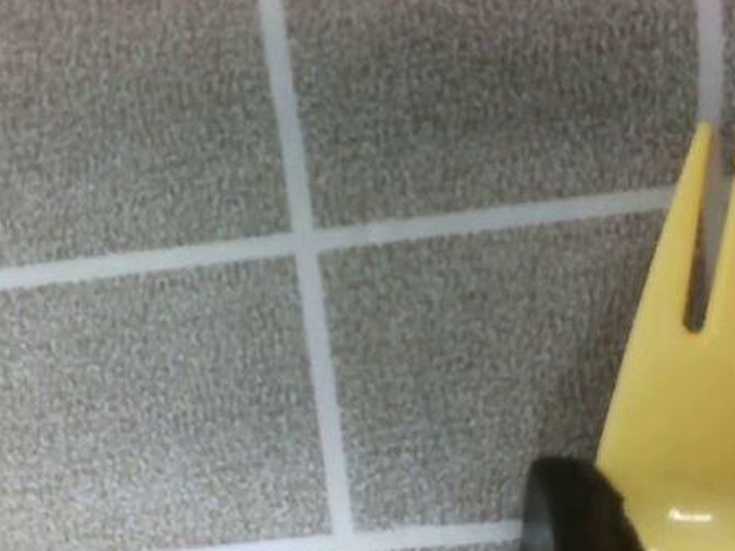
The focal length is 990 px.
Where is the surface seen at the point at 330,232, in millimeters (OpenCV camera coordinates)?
(-5, -6, 125)

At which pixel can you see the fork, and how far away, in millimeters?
[730, 371], 113 millimeters

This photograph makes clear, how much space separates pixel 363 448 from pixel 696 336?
0.141 ft

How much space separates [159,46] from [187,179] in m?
0.02

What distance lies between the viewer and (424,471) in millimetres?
129

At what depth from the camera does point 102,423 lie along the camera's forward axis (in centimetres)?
12.8

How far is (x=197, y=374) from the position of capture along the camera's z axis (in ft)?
0.42

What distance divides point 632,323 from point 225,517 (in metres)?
0.06

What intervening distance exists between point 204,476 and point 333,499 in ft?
0.06

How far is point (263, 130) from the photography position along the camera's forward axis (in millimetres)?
124

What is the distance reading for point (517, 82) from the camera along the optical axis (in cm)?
12.3

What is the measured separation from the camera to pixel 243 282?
12.6cm

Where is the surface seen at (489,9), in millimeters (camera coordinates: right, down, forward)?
(15, -32, 122)

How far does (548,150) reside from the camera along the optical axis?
0.407 ft

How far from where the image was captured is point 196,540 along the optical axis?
130 mm
